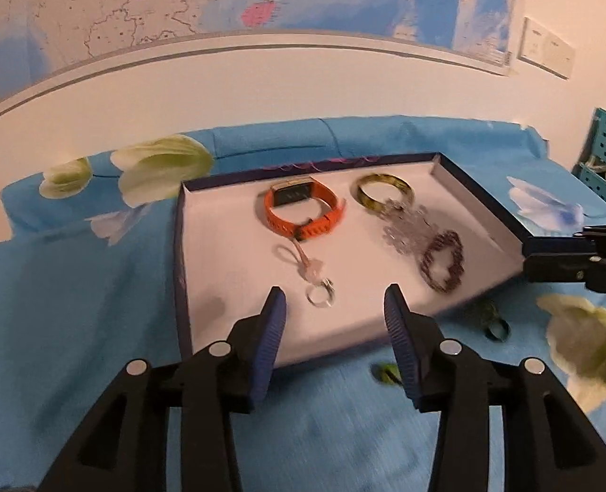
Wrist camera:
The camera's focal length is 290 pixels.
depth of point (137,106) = 0.26m
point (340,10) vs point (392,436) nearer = point (392,436)
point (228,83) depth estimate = 0.28m
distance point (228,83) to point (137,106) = 0.11m
